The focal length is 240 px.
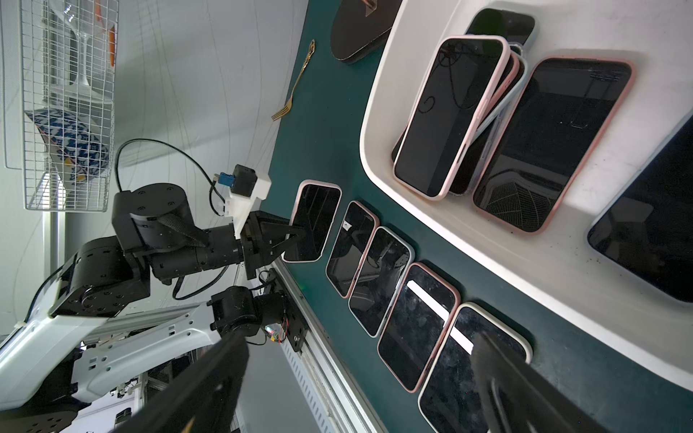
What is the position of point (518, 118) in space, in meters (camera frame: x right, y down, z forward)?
(0.169, -0.088, 0.248)

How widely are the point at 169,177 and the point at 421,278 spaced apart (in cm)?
63.0

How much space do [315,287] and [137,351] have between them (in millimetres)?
293

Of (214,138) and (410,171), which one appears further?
(214,138)

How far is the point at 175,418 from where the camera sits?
6.2cm

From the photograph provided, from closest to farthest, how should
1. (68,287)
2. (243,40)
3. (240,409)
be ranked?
(68,287) < (243,40) < (240,409)

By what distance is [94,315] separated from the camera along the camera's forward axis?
29.6 centimetres

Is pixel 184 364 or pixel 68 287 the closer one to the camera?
pixel 68 287

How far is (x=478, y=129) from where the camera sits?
0.249 m

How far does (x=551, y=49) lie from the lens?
239 mm

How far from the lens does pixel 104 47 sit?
0.369m

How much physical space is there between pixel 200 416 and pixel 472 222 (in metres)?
0.256

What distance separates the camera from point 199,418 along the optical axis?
70 mm

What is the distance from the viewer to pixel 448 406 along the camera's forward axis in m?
0.278

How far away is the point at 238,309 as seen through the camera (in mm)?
465

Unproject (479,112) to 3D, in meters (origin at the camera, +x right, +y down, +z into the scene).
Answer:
(0.119, -0.087, 0.229)

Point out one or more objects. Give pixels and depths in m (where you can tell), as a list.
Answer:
- dark phone (652, 232)
- pink-rimmed phone (552, 142): 0.228 m

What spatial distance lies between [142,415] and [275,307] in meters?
0.518
